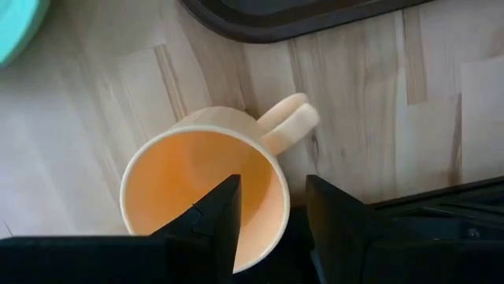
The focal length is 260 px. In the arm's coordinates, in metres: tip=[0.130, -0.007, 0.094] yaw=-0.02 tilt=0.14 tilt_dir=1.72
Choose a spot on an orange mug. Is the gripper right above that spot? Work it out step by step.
Orange mug: pixel (219, 144)
Spot straight below the gripper: (275, 176)
Error right in the image ≈ -0.041 m
Error up in the image ≈ -0.003 m
Image right, in the arm's axes = (cos(yaw), sin(yaw)) = (cos(-0.02), sin(-0.02)) = (1.000, -0.020)
Image up, in the arm's axes = (-sin(yaw), cos(yaw)) = (0.020, 1.000)
Move = error right * image right + error up * image up = -0.041 * (1.000, -0.020) + (-0.003) * (0.020, 1.000) = (-0.041, -0.002) m
New position = tip + move = (0.130, -0.007) + (-0.041, -0.002) = (0.089, -0.009) m
Length of the move = sqrt((-0.041)^2 + (-0.002)^2) = 0.041 m
Lined up (within 0.02 m)? 0.041 >= 0.02, so no
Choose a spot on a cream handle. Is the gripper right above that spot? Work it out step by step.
Cream handle: pixel (291, 118)
Spot straight below the gripper: (275, 176)
Error right in the image ≈ 0.009 m
Error up in the image ≈ 0.027 m
Image right, in the arm's axes = (cos(yaw), sin(yaw)) = (cos(-0.02), sin(-0.02)) = (1.000, -0.020)
Image up, in the arm's axes = (-sin(yaw), cos(yaw)) = (0.020, 1.000)
Move = error right * image right + error up * image up = 0.009 * (1.000, -0.020) + 0.027 * (0.020, 1.000) = (0.010, 0.027) m
New position = tip + move = (0.130, -0.007) + (0.010, 0.027) = (0.140, 0.020) m
Length of the move = sqrt(0.010^2 + 0.027^2) = 0.029 m
Lined up (within 0.02 m)? 0.029 >= 0.02, so no
